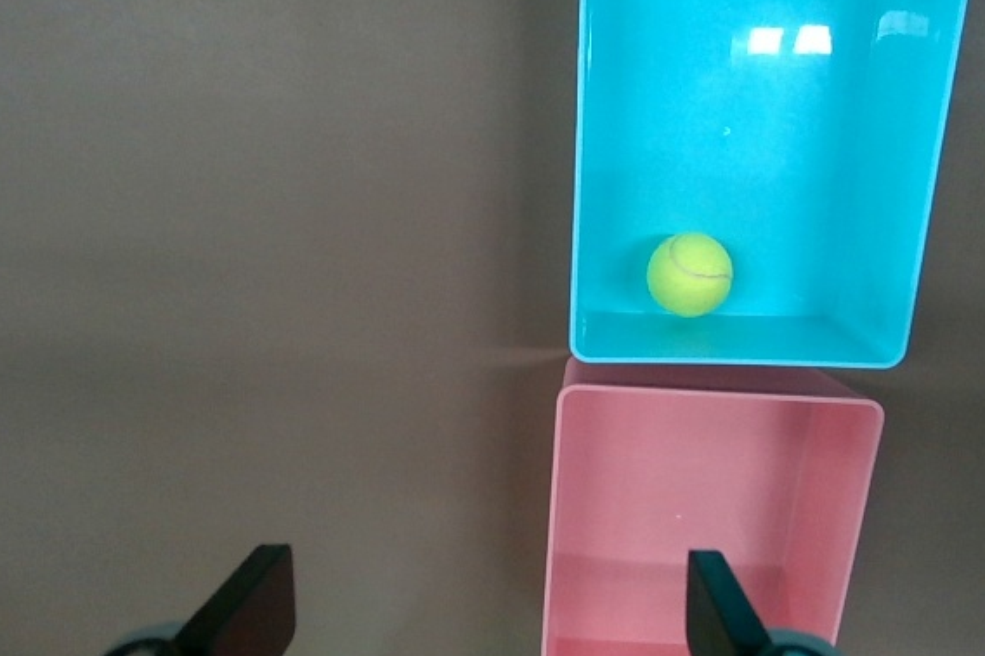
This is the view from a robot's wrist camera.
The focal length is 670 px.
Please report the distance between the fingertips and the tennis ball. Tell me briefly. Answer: Around 0.369m, I'd say.
